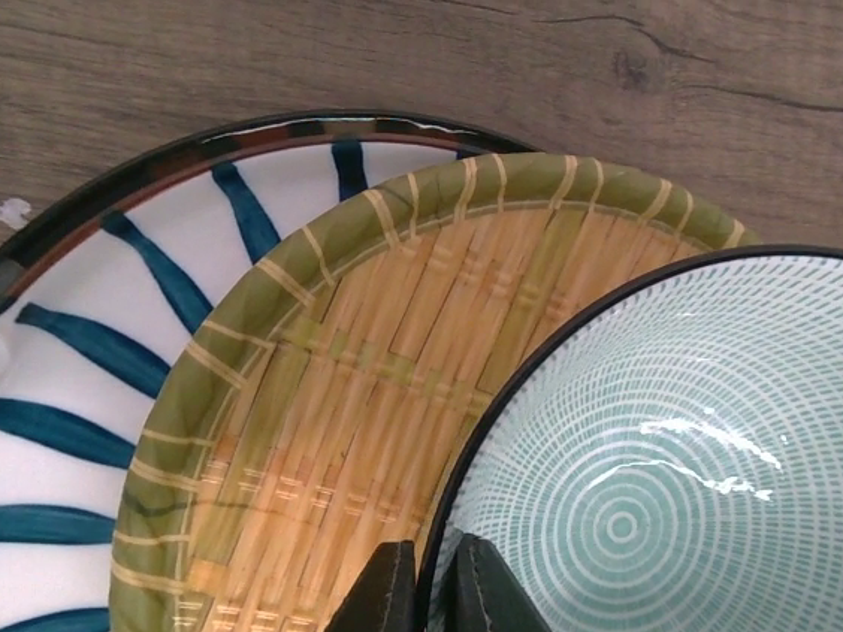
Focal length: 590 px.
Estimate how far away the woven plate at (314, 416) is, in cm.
11.7
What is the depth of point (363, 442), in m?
0.125
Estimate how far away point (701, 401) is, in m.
0.132
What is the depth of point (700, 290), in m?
0.106
